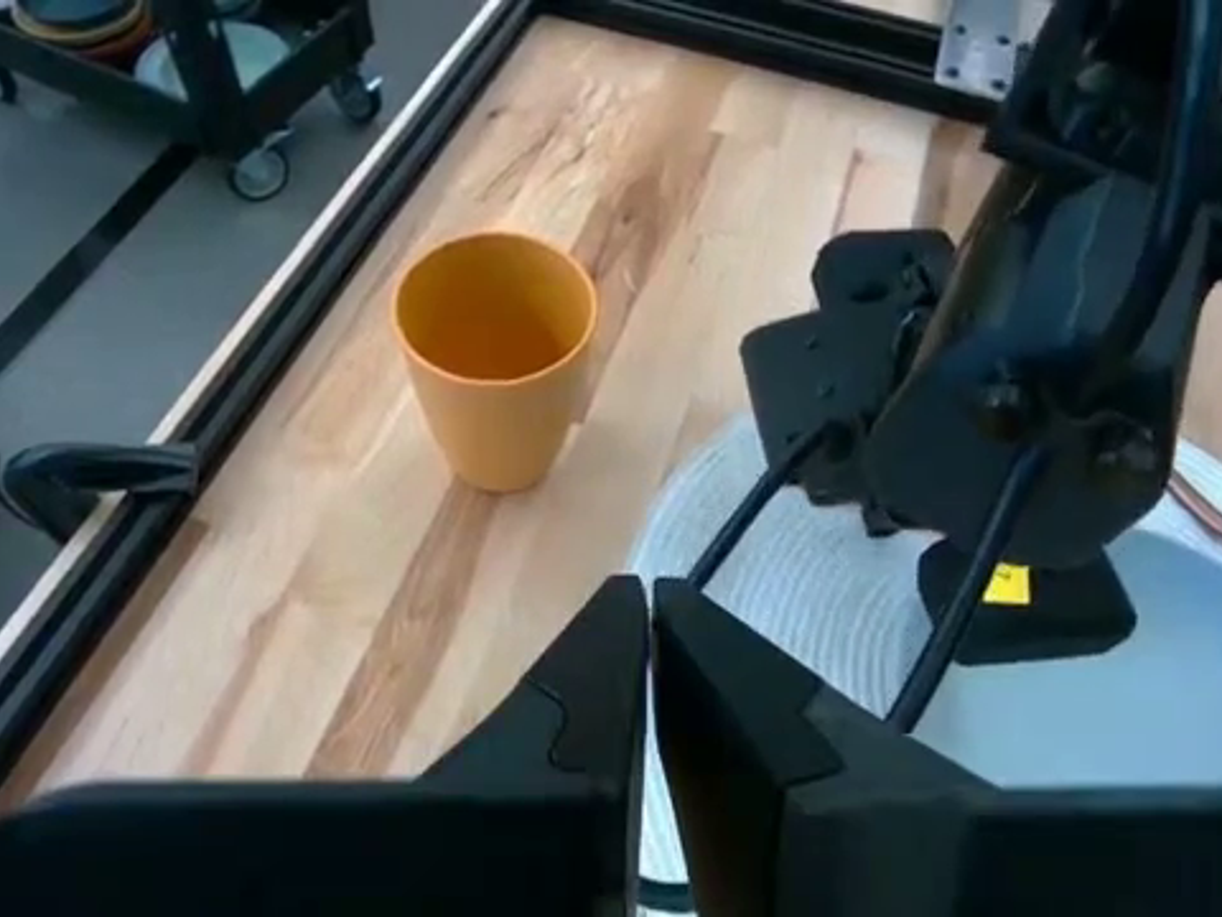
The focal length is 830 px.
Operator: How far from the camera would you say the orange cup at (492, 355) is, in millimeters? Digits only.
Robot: 371
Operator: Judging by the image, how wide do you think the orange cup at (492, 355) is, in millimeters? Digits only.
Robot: 67
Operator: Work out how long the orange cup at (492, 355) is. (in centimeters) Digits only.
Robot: 11.6
